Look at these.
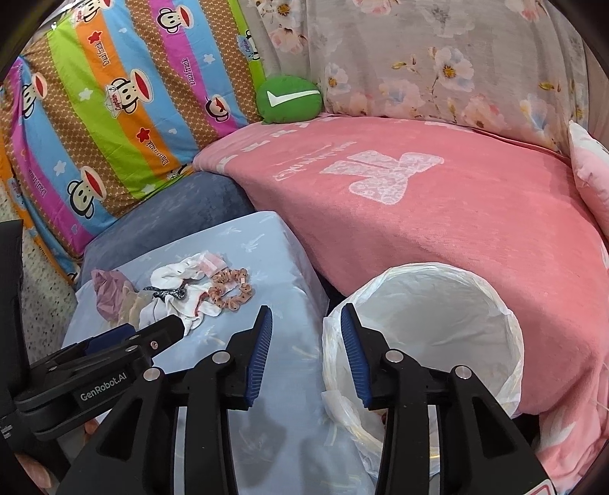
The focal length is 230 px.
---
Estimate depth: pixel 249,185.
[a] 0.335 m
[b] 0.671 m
[b]
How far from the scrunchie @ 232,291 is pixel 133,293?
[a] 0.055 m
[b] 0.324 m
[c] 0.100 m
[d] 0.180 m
[d]
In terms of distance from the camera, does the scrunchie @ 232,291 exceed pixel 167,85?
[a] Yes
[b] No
[b]
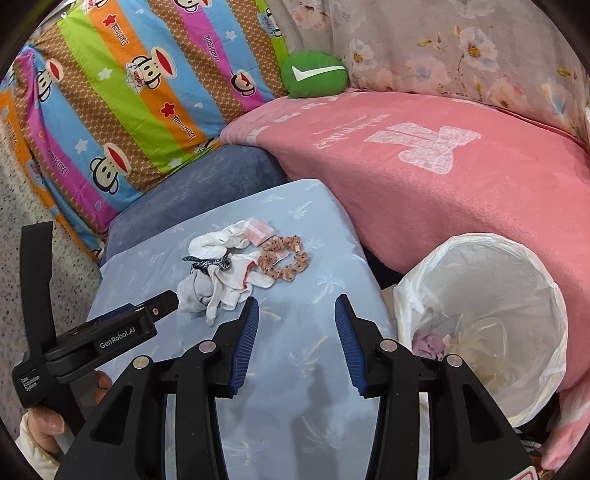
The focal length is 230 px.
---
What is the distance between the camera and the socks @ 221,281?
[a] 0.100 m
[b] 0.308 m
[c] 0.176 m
[b]
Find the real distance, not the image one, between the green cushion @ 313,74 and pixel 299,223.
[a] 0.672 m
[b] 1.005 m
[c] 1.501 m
[b]
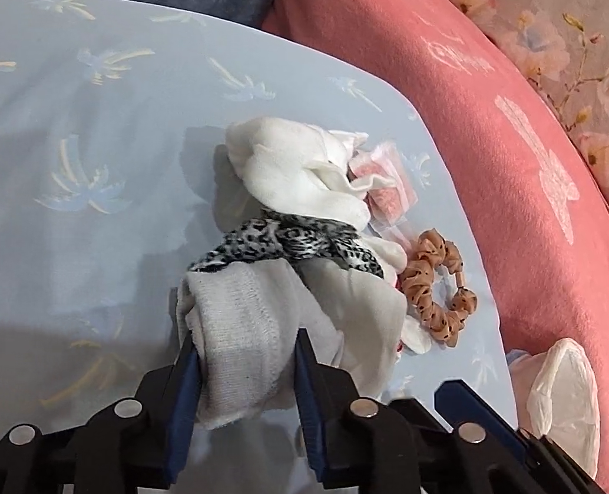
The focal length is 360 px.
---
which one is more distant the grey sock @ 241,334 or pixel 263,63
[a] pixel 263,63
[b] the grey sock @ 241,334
[a]
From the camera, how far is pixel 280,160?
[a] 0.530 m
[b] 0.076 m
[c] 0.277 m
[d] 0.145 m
[d]
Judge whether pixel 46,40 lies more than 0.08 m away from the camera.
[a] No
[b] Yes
[b]
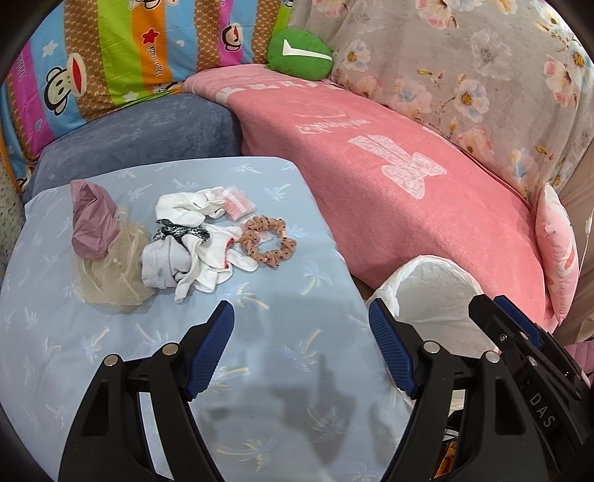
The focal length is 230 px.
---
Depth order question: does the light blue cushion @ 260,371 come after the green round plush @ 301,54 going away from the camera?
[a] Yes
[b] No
[b]
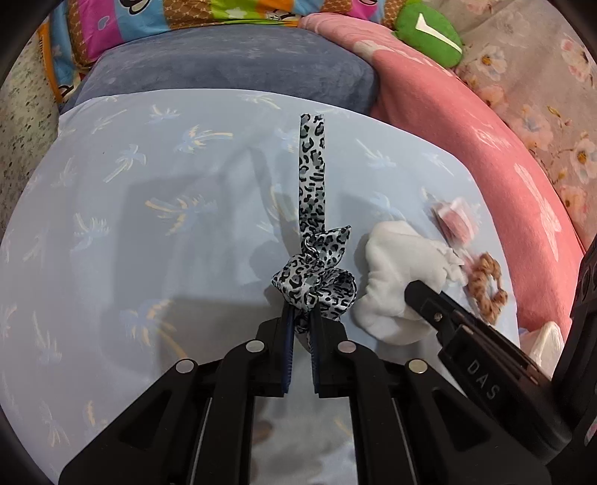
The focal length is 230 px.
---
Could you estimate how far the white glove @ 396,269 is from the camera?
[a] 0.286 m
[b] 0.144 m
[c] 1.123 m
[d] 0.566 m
[b]
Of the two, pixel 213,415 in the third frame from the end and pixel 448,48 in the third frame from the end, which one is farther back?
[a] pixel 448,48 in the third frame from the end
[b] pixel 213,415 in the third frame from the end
[a]
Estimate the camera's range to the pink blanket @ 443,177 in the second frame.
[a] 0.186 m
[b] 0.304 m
[b]
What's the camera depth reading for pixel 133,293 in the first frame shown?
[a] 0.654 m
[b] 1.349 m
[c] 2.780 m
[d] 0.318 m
[d]
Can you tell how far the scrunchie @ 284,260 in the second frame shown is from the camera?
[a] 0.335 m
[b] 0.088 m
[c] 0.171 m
[a]
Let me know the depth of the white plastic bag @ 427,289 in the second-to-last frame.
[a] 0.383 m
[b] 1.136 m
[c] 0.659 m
[a]
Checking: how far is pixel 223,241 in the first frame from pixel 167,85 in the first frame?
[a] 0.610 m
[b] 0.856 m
[b]
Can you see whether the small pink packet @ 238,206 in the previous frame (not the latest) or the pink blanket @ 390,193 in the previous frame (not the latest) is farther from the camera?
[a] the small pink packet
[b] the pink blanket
[b]
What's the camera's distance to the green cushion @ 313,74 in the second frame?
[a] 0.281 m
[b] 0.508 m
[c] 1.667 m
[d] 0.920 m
[d]
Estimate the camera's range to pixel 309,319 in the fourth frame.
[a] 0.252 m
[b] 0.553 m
[a]
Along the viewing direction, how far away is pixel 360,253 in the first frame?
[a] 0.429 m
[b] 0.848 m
[a]
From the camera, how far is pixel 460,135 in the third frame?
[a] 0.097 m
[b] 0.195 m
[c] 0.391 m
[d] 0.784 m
[c]
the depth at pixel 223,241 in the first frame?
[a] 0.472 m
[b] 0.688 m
[a]
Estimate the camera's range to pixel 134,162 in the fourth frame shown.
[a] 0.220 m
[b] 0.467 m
[b]
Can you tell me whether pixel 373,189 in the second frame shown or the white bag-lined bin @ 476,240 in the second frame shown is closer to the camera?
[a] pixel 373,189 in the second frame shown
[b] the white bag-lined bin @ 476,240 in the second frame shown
[b]
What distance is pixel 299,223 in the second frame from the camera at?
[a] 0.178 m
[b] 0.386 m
[b]
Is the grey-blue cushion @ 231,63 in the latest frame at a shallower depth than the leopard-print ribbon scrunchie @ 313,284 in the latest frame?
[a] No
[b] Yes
[a]
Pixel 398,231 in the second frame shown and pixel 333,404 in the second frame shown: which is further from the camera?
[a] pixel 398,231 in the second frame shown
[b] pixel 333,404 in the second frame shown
[a]
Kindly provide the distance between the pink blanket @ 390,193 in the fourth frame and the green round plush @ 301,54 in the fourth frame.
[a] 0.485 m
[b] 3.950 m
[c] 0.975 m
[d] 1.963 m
[c]
